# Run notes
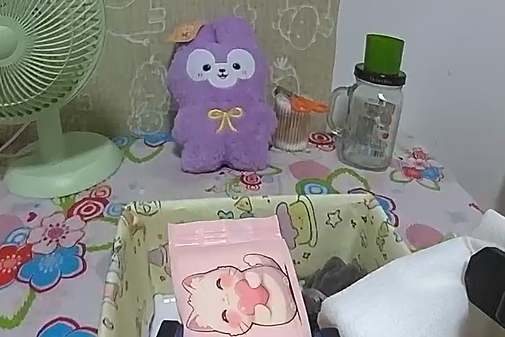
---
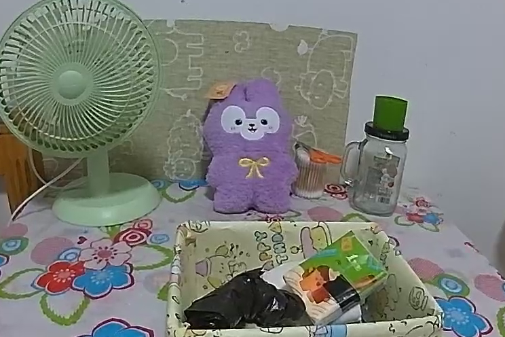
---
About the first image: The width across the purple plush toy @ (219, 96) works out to 12.9 cm.
